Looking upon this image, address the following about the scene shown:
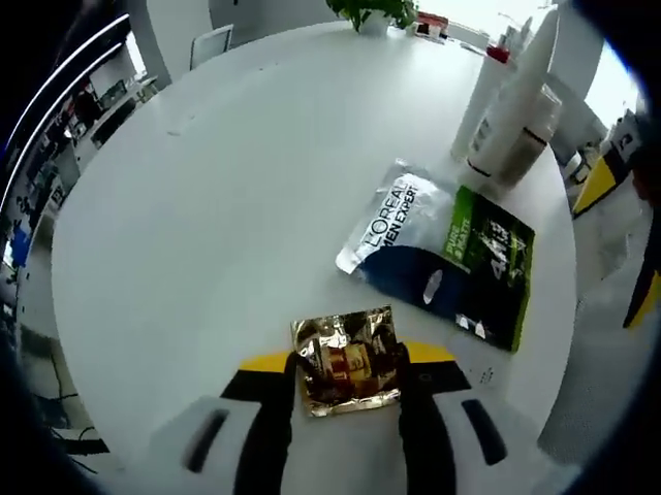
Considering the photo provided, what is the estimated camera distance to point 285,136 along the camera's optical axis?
0.684 feet

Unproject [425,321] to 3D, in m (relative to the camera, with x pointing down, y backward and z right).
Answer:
(0.048, -0.126, 0.058)

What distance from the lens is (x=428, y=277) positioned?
13.6 centimetres

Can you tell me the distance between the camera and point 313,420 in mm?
102

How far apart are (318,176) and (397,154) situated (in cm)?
8.0

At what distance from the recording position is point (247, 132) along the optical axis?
0.22m

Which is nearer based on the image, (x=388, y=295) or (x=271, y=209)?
(x=388, y=295)

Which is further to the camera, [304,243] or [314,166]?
[314,166]

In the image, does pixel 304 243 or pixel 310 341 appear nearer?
pixel 310 341

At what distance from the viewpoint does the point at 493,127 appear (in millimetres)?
103

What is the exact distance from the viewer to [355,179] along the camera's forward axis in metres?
0.18

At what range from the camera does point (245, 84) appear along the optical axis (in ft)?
0.99

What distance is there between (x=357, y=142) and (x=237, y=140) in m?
0.14

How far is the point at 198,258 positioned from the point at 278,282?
0.07 meters

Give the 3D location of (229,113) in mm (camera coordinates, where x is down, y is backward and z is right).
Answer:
(-195, -249, -154)

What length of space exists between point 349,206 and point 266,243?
68 mm

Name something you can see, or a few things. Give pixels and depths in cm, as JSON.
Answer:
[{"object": "white table", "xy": [217, 205], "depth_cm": 17.3}, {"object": "crinkled gold foil sachet", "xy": [348, 359], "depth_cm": 10.7}]

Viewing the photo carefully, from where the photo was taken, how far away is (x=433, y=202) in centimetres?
16.1
